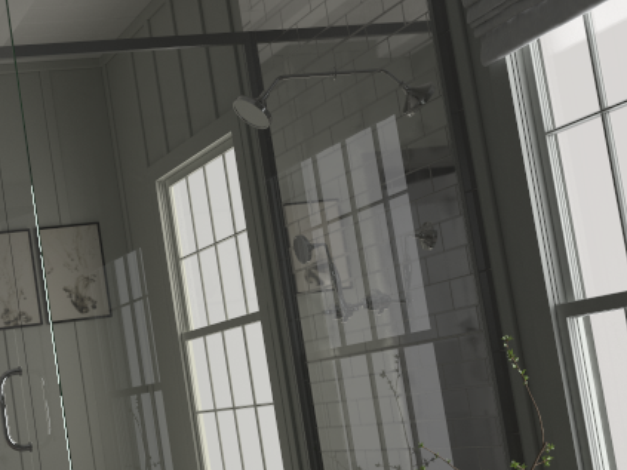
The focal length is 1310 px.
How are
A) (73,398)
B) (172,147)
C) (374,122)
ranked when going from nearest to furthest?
1. (73,398)
2. (172,147)
3. (374,122)

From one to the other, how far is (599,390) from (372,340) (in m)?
0.56

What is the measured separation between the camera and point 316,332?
11.2 ft

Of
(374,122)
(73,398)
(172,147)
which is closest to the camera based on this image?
(73,398)

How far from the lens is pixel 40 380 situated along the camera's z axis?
3264 mm

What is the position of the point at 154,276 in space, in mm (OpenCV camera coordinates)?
(-390, 102, 3254)

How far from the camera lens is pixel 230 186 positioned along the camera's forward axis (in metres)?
3.38

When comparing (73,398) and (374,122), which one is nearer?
(73,398)

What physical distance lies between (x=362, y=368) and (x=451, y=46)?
91 centimetres

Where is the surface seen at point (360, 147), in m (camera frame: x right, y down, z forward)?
(0.12, -0.23, 3.56)

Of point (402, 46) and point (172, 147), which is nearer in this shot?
point (172, 147)

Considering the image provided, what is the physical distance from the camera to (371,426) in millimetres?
3439

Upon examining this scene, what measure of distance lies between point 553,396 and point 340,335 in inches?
21.1

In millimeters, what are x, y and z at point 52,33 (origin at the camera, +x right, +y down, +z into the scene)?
(-646, -508, 3248)

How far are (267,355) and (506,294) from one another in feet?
2.13

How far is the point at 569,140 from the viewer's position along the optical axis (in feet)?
11.0

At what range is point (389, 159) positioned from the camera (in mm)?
3593

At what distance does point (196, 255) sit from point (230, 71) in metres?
0.50

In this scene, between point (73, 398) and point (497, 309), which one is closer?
point (73, 398)

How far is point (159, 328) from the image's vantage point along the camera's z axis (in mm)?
3236

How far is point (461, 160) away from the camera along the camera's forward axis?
366cm

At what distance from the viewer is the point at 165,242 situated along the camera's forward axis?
3.28m

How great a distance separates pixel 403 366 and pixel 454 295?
0.81ft
